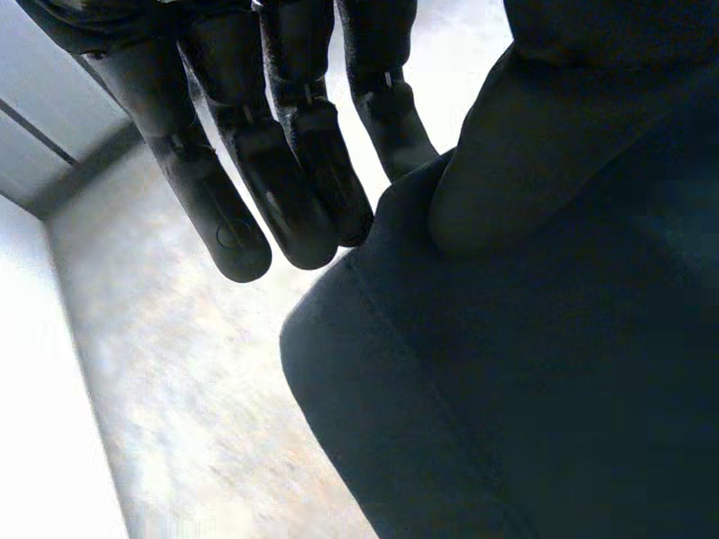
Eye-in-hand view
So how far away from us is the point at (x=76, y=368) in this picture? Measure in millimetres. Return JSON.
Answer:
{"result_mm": 829}
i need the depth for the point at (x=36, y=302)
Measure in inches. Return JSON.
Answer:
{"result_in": 33.8}
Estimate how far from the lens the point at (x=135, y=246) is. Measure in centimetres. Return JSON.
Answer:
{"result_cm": 94.6}
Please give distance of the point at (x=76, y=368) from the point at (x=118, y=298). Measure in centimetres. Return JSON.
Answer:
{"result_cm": 15.3}
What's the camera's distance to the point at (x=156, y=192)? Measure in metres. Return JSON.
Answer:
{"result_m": 1.003}
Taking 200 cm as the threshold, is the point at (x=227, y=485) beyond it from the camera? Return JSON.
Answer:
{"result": false}
